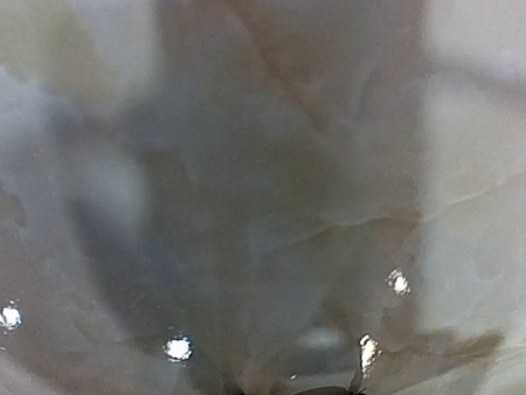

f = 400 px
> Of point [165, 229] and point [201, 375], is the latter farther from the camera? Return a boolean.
true
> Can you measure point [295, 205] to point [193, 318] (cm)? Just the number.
3.2
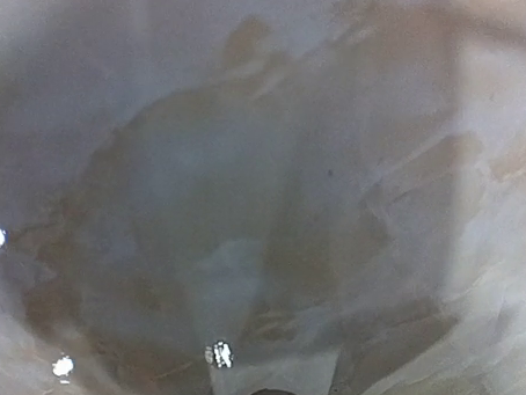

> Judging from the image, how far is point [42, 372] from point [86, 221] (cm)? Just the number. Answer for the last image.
4.7
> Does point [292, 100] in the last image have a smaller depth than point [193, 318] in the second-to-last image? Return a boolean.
true
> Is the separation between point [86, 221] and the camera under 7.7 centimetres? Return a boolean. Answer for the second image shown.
true
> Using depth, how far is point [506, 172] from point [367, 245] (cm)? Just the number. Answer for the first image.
2.9
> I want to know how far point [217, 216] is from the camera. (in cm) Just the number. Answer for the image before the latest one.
6.5
